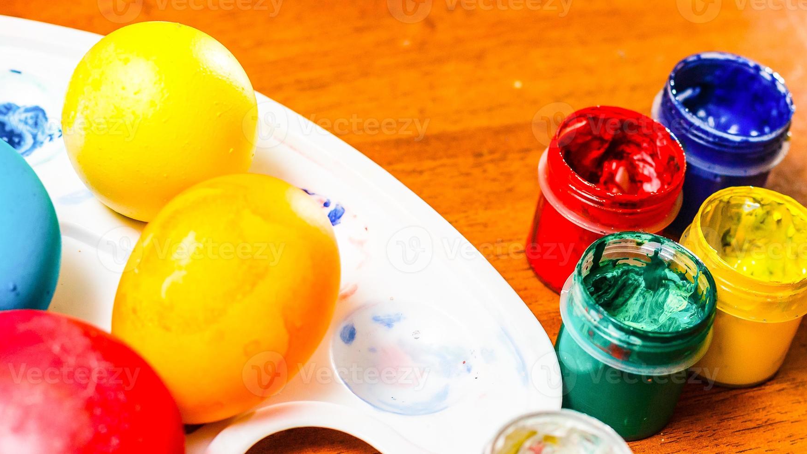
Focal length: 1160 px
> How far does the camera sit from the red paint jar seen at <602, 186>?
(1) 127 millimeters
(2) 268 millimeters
2
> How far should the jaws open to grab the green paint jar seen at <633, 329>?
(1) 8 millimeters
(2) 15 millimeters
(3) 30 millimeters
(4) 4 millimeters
3
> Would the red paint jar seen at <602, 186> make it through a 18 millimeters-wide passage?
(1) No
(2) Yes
1
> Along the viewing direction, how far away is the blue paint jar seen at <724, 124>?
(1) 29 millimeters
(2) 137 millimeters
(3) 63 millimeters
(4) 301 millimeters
4
